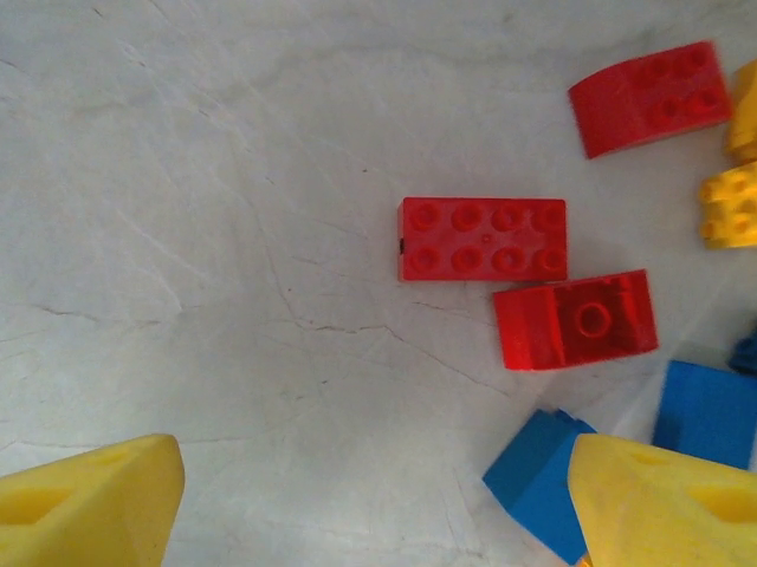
- Relative to the blue brick near (707,404), is the camera's pointing error a leftward one?
= yes
- Compared with the spot now at the image centre, does the blue brick near (707,404) slip out of the picture later or earlier when the camera turns right?
= later
- If a gradient fades the image to black at its bottom edge, which of the blue brick near (707,404) or the red lego near (666,93) would be dimmed more?
= the blue brick
